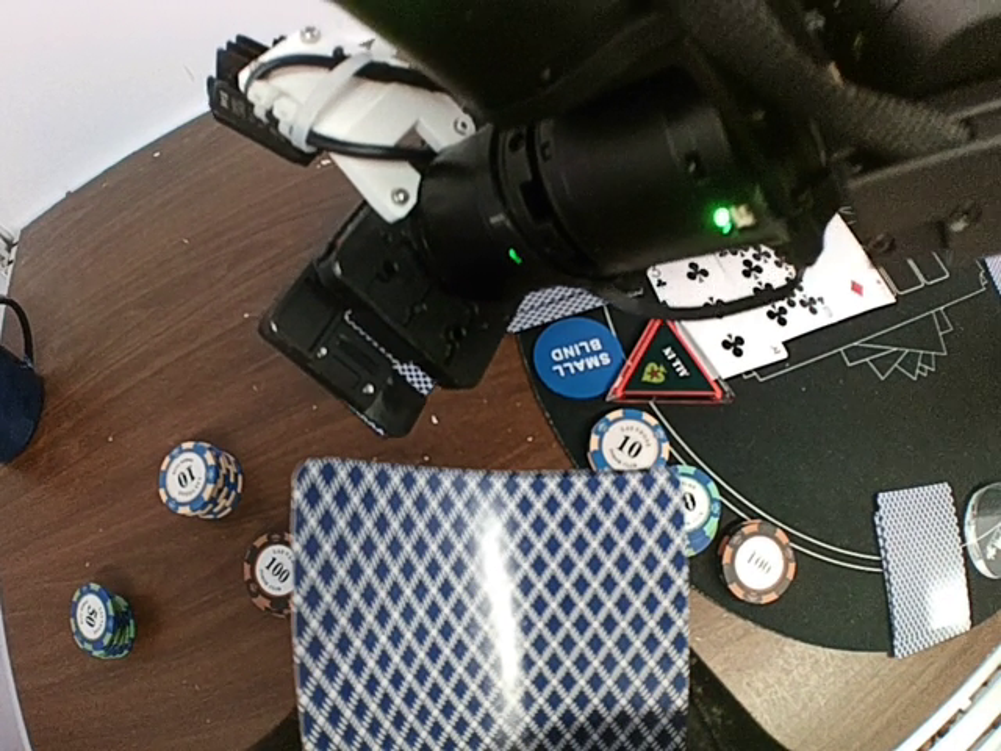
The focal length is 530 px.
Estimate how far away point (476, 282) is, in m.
0.159
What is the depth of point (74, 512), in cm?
26.4
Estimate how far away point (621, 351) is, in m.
0.285
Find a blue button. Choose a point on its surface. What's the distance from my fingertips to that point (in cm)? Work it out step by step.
Where the fingertips would meet: pixel (519, 664), depth ≈ 9.3 cm
Blue button: pixel (579, 355), depth ≈ 28.5 cm
Forward = object depth - fingertip depth = 28.5 - 9.3 = 19.2 cm
Right of the fingertips ≈ 3.5 cm
Down from the fingertips ≈ -7.2 cm
Total distance = √(forward² + right² + down²) = √(19.2² + 3.5² + (-7.2)²) = 20.8 cm
